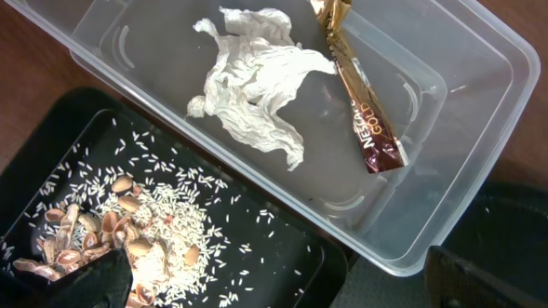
[request] Measure the straight-line distance from the spot at 244,155 to the spot at 63,49.
Options: 7.4 in | 17.2 in | 11.3 in | 4.9 in
[reply] 7.4 in
[request] What's the camera's distance to the spot at 328,268?
Options: 11.2 in | 17.5 in
[reply] 11.2 in
[request] Please report the distance between the lens and the spot at 539,139.
Options: 2.3 in | 7.2 in | 4.1 in | 12.6 in
[reply] 12.6 in
[request] Taking 20 in as the threshold, is the spot at 63,49 beyond it from the camera?
Options: No | Yes
[reply] No
[request] Let me know the depth of the spot at 89,291.
Options: 1.9 in | 3.0 in
[reply] 3.0 in
[request] Give me the depth of the spot at 244,155.
Options: 11.0 in | 19.3 in
[reply] 11.0 in
[request] How far back from the lens is the spot at 187,184?
Options: 41.6 in | 10.9 in | 17.0 in | 26.6 in
[reply] 10.9 in
